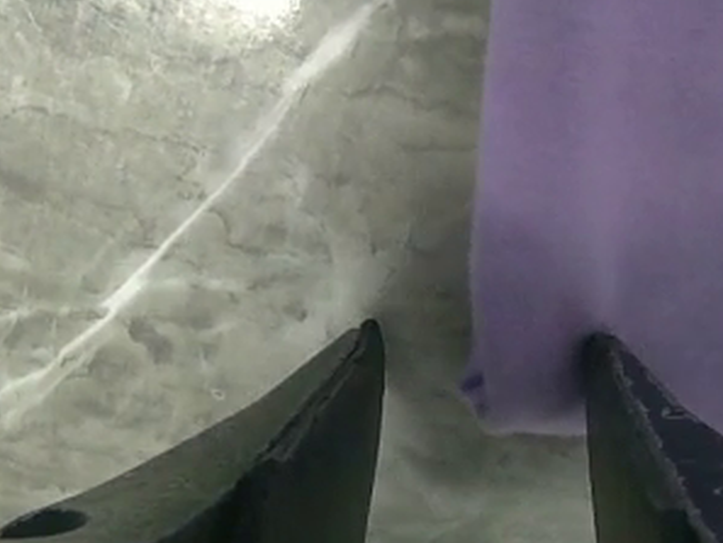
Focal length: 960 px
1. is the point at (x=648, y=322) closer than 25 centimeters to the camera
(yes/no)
Yes.
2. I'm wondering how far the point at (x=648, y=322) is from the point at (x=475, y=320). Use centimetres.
Roughly 2.7 centimeters in a straight line.
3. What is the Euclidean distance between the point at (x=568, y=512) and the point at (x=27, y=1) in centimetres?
~11.9 centimeters
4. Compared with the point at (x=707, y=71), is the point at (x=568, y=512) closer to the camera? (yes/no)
No.
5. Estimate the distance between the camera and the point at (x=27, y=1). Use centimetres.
It's 13.5 centimeters away.
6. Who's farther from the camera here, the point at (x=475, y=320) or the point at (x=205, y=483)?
It's the point at (x=475, y=320).
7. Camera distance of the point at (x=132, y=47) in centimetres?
Approximately 13.6 centimeters.
